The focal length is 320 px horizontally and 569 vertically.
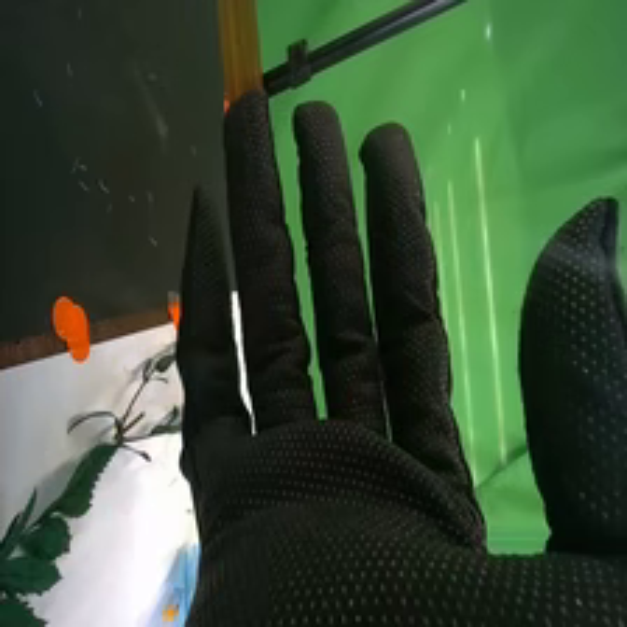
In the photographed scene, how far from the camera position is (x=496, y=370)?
1187mm

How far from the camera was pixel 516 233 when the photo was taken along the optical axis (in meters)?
1.135

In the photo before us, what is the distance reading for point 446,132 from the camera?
46.39 inches

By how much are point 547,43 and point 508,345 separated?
24.09 inches

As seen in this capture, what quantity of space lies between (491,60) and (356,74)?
489 millimetres

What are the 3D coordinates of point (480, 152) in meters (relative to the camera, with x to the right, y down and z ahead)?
(0.598, -0.328, 1.152)

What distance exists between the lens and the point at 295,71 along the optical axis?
477mm

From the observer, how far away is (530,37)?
1.113 meters

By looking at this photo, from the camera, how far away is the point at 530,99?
43.64 inches

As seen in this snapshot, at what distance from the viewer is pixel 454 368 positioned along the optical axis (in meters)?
1.222

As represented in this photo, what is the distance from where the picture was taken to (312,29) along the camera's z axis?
4.427 ft

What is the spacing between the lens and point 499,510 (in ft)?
3.916

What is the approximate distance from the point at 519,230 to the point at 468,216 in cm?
17.3

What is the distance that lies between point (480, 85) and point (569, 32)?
28.9 centimetres

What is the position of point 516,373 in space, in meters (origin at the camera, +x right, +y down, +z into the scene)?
(0.748, 0.131, 1.176)

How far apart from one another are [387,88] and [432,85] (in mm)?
166

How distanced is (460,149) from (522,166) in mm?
210

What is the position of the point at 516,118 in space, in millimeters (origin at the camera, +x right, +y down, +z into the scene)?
(713, -387, 1121)
